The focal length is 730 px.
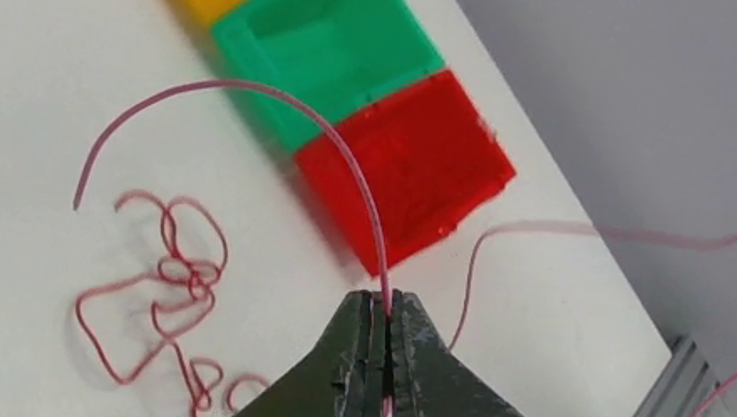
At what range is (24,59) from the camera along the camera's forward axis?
50.6 cm

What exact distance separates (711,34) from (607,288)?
29.9 centimetres

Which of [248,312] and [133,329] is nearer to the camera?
[133,329]

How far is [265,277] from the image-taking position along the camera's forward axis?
55.1cm

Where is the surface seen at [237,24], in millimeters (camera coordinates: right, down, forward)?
(-103, -145, 578)

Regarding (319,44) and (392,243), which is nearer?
(392,243)

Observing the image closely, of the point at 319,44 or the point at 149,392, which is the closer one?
the point at 149,392

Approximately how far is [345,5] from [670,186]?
17.29 inches

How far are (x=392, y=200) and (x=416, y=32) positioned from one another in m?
0.15

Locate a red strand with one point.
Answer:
[278,94]

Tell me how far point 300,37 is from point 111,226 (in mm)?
277

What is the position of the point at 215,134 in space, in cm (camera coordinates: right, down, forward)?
(-12.0, -5.8, 57.8)

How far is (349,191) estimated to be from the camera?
1.904 ft

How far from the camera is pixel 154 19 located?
589 mm

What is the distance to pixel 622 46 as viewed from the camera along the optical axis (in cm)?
82.2

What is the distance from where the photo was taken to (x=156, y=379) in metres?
0.47

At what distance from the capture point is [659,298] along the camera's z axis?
2.972 ft

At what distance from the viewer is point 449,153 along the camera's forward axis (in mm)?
689
